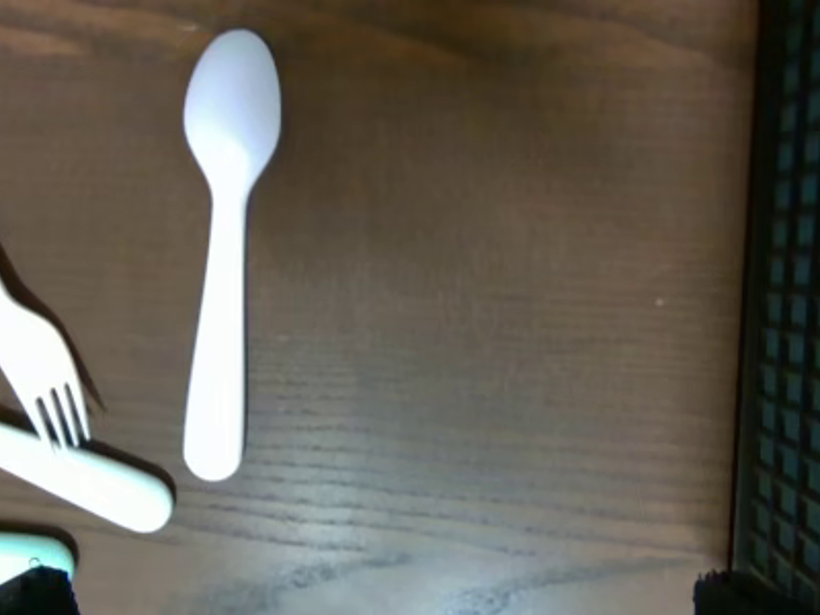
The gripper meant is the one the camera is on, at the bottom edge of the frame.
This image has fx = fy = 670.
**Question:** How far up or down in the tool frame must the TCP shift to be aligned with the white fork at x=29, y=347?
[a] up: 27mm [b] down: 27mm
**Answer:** b

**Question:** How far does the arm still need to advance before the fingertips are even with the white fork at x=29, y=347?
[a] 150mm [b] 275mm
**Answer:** a

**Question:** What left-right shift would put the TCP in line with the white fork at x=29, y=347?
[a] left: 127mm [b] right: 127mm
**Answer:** a

